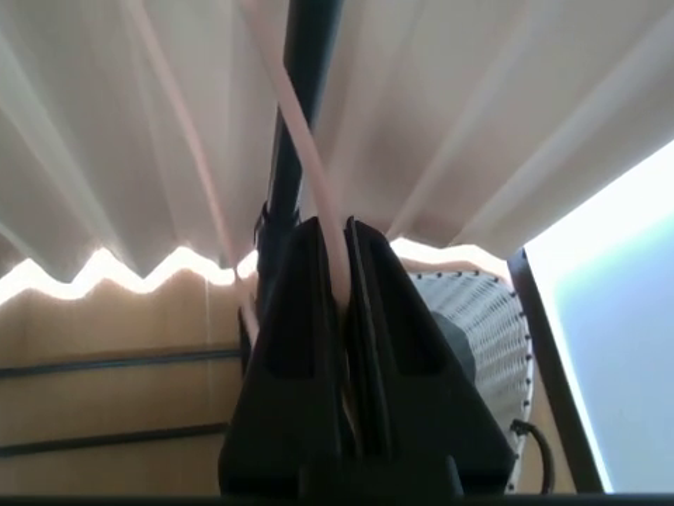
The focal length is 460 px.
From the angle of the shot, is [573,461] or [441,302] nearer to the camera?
[441,302]

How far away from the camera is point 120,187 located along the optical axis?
0.710 metres

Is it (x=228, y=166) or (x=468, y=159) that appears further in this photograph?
(x=468, y=159)

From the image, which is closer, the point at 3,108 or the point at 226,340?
the point at 3,108

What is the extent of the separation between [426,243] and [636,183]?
0.474 m

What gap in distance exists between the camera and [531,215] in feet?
3.391

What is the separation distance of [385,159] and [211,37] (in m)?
0.435

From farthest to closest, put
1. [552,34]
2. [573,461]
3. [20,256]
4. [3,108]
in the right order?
[573,461] → [20,256] → [552,34] → [3,108]

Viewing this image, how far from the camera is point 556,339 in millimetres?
1075

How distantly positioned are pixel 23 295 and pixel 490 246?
1.077 m

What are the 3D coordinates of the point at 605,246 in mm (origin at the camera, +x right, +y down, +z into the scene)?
(512, -12, 919)

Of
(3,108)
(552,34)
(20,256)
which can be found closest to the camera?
(3,108)

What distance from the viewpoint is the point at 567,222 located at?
3.222 feet

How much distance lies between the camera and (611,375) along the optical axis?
96.2cm

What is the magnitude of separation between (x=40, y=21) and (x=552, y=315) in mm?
1081

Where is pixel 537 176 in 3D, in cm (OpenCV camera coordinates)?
(39.1, -15.0, 93.6)

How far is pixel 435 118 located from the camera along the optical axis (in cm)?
79.3

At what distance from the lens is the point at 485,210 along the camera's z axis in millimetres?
1042

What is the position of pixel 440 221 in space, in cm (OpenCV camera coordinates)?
(24.0, -7.4, 110.3)

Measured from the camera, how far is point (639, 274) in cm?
87.2

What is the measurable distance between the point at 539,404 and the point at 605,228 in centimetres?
44.1

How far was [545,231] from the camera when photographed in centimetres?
103.9

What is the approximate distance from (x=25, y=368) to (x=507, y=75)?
3.365 ft
